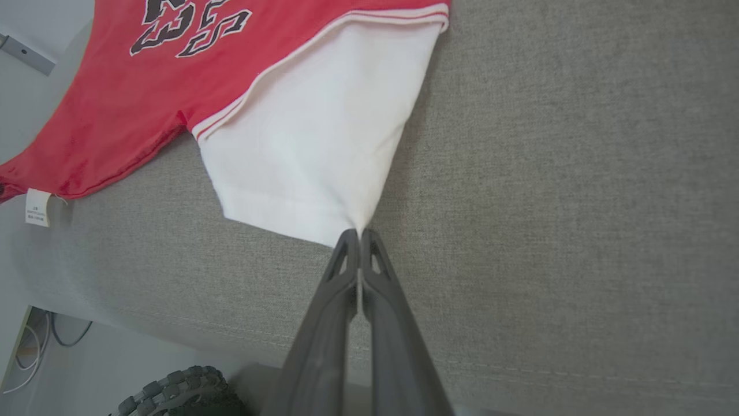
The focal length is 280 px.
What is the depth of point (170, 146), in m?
0.201
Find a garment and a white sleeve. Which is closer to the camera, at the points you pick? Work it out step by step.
Garment: pixel (180, 58), depth: about 21.3 cm
White sleeve: pixel (298, 152), depth: about 14.9 cm
Compare the depths: 14.9 < 21.3
Closer: white sleeve
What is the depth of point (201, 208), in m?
0.183
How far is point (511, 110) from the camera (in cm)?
12.2
